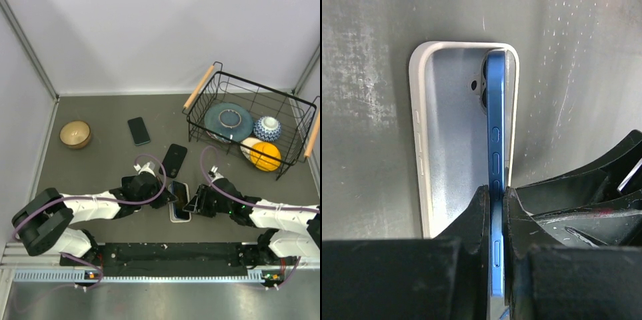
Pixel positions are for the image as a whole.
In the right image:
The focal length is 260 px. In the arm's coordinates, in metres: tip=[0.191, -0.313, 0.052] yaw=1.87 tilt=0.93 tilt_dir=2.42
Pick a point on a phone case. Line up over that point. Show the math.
Phone case: pixel (449, 133)
Where the gripper would land: (452, 172)
Offset right in the image ≈ 0.000 m
Offset up in the image ≈ 0.027 m
Image right, in the arm's axes = (cos(yaw), sin(yaw)) = (cos(1.87), sin(1.87)) = (-0.295, 0.956)
Image up, in the arm's axes = (-sin(yaw), cos(yaw)) = (-0.956, -0.295)
Move = offset right · image right + offset up · image up = 0.000 · (-0.295, 0.956) + 0.027 · (-0.956, -0.295) = (-0.026, -0.008) m
Target = tip + move = (0.191, -0.313) + (-0.026, -0.008) = (0.165, -0.321) m
Length of the move = √((-0.026)² + (-0.008)²) = 0.027 m
Lined up already (within 0.02 m)? 0.027 ≥ 0.02, so no
